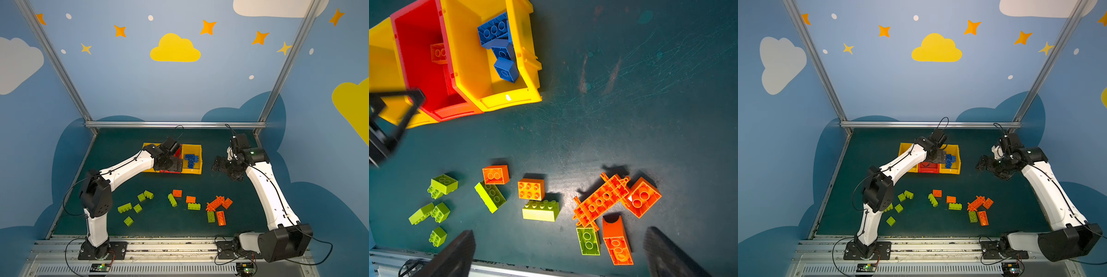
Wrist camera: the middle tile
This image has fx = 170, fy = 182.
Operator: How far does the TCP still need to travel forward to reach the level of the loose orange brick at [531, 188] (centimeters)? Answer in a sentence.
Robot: In the pointing direction, the distance still to close between the jaws and the loose orange brick at [531, 188] is 19.1 cm.
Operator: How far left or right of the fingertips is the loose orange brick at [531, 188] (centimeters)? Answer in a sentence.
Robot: The side offset from the fingertips to the loose orange brick at [531, 188] works out to 3.9 cm left.
